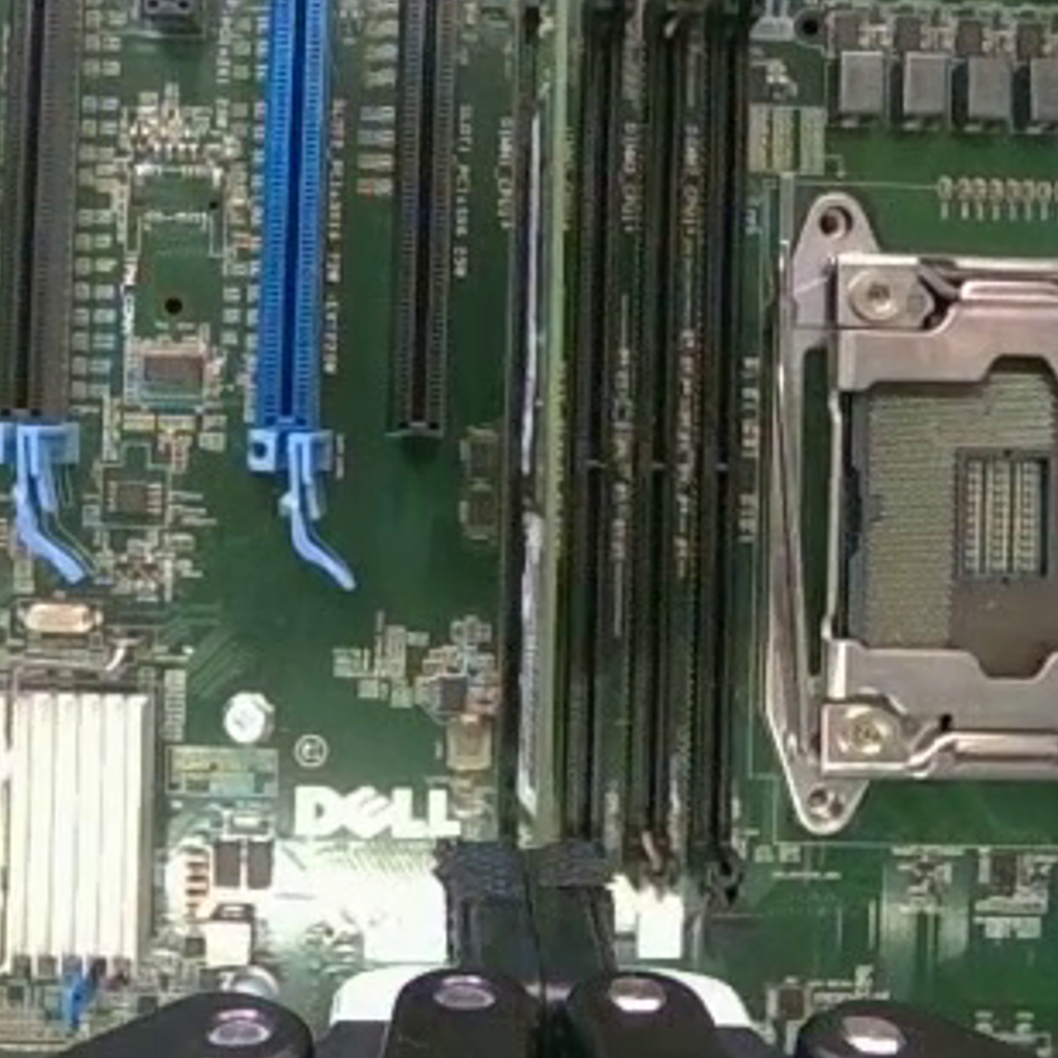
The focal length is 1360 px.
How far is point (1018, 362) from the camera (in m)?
0.221
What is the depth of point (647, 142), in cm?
22.4
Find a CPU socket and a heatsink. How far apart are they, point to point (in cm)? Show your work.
CPU socket: pixel (1001, 434), depth ≈ 22.2 cm
Heatsink: pixel (1, 805), depth ≈ 21.0 cm
Offset in the image plane ≈ 17.0 cm
Depth offset = 22.2 − 21.0 = 1.2 cm
Distance = √(offset in the image plane² + depth offset²) = √(17.0² + 1.2²) = 17.0 cm
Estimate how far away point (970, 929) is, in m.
0.222
